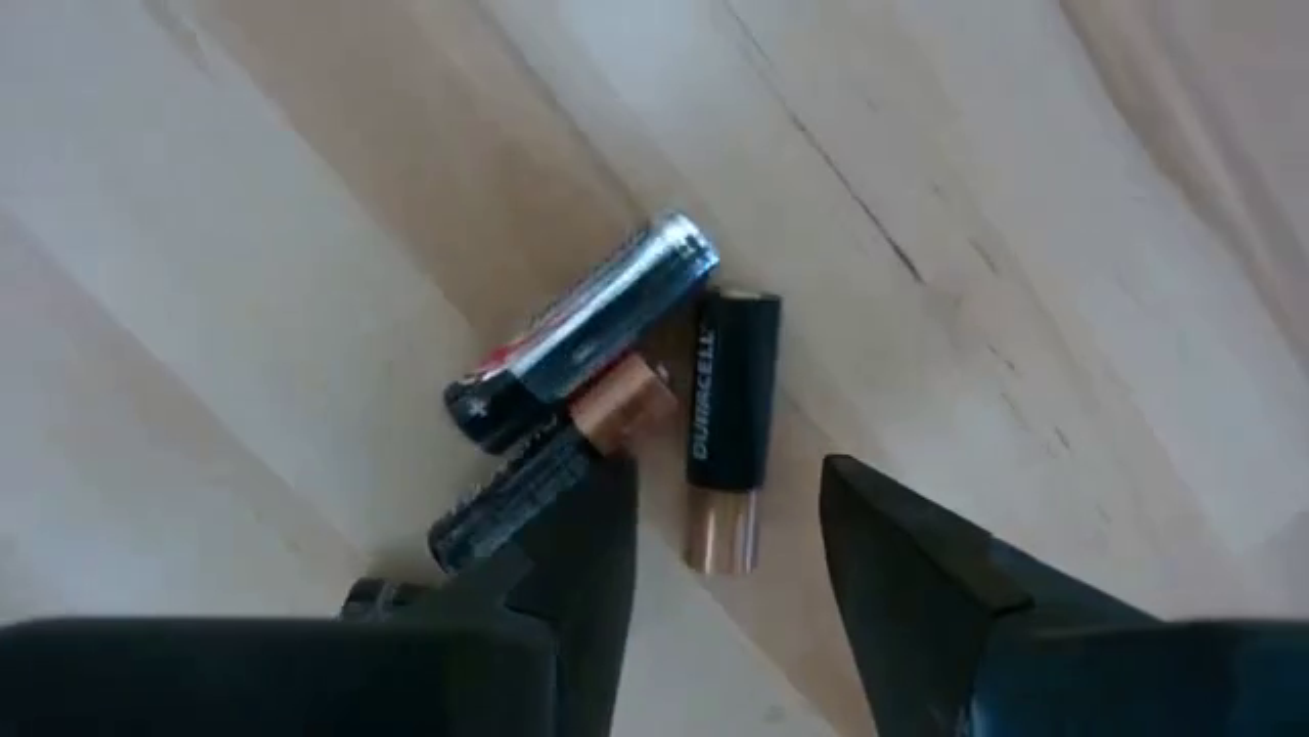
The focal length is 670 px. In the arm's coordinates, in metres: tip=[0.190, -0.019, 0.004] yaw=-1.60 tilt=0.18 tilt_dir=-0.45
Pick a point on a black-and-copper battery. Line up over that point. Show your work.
Black-and-copper battery: pixel (739, 314)
Where the gripper would land: (724, 485)
Offset right in the image ≈ 0.001 m
Offset up in the image ≈ 0.029 m
Image right, in the arm's axes = (cos(yaw), sin(yaw)) = (cos(-1.60), sin(-1.60)) = (-0.029, -1.000)
Image up, in the arm's axes = (-sin(yaw), cos(yaw)) = (1.000, -0.029)
Move = offset right × image right + offset up × image up = 0.001 × (-0.029, -1.000) + 0.029 × (1.000, -0.029) = (0.029, -0.002) m
Goal = tip + move = (0.190, -0.019) + (0.029, -0.002) = (0.219, -0.021) m
Distance to move = √(0.029² + (-0.002)²) = 0.029 m
Lined up before the move (within 0.02 m)? 0.029 ≥ 0.02, so no
